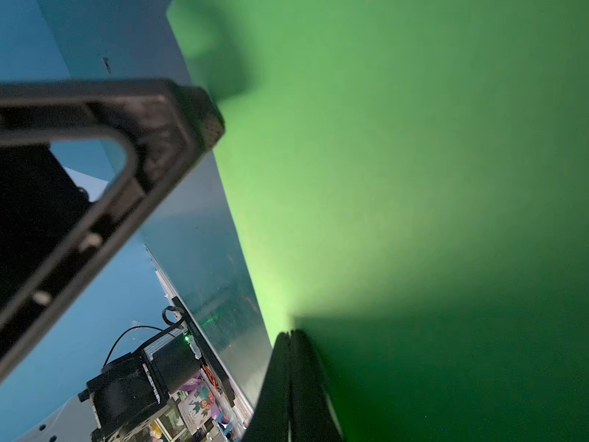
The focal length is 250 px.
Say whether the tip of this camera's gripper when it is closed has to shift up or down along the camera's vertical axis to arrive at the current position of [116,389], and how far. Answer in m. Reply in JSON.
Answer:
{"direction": "down", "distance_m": 0.165}

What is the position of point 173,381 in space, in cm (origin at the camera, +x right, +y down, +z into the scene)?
(-17.6, 21.5, 36.4)

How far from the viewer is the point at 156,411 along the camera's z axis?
341mm

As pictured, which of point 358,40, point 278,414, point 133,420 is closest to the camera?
point 358,40

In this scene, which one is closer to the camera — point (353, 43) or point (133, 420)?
point (353, 43)

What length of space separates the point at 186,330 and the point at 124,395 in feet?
0.334

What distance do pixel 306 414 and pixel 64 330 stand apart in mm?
745

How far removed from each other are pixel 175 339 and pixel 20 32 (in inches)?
20.25

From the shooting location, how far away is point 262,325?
0.422ft

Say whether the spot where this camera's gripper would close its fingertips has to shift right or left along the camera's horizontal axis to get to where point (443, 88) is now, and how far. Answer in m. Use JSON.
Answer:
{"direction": "right", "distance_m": 0.026}

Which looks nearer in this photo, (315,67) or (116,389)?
(315,67)

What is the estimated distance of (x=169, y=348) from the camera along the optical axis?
38.1 cm

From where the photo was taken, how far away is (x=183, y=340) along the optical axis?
0.394 meters

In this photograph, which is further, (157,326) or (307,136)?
(157,326)

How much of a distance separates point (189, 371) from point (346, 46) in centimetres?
44.5

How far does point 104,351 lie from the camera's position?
639mm

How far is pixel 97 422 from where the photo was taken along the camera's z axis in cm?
30.0

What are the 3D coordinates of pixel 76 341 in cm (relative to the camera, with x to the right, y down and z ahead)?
(-51.9, 26.6, 58.1)

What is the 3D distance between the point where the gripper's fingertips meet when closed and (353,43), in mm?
93

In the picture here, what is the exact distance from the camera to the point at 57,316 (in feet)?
0.211

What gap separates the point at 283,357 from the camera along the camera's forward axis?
0.079 meters

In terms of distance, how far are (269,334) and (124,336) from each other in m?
0.725

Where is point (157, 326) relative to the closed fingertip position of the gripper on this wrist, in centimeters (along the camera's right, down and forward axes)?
(-39.2, 23.9, 62.0)

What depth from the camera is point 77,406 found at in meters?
0.300

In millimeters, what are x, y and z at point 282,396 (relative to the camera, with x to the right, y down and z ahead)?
(-3, 42, 67)

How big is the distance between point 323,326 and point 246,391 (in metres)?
0.215

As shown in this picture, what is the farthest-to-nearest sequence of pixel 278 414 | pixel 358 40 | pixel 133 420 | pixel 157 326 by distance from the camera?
pixel 157 326, pixel 133 420, pixel 278 414, pixel 358 40
